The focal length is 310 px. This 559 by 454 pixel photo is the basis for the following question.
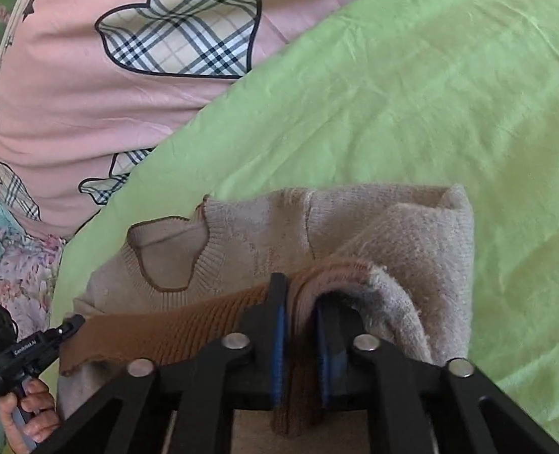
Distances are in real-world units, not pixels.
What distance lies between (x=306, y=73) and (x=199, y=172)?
0.506 feet

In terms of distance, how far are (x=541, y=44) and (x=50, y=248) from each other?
3.195 feet

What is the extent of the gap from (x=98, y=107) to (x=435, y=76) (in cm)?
41.5

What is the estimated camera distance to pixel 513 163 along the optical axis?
0.373 feet

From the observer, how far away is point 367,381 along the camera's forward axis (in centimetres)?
6.9

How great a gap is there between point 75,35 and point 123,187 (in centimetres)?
25.0

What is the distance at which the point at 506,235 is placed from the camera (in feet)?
0.346

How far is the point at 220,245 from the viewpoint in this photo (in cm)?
24.5

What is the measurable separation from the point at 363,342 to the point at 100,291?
15.10 inches

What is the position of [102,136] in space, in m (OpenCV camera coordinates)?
(-0.271, -0.130, 0.402)

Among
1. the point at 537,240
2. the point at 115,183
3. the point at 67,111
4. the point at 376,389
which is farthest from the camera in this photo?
the point at 115,183

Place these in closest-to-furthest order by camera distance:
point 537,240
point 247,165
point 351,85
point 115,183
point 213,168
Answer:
point 537,240 < point 351,85 < point 247,165 < point 213,168 < point 115,183

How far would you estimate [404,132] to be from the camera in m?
0.169

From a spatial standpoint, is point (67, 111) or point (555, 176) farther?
point (67, 111)

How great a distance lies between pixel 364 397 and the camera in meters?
0.066

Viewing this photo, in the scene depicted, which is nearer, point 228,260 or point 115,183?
point 228,260

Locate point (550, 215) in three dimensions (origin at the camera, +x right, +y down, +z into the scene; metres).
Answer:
(0.112, -0.002, 0.092)

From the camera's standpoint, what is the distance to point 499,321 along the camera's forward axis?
0.093 meters

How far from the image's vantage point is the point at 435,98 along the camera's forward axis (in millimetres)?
161

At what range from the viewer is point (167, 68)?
32.2 cm

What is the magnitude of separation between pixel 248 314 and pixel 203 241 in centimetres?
17.7

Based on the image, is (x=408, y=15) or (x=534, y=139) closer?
(x=534, y=139)

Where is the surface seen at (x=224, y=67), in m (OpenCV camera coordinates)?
(-0.067, -0.184, 0.323)
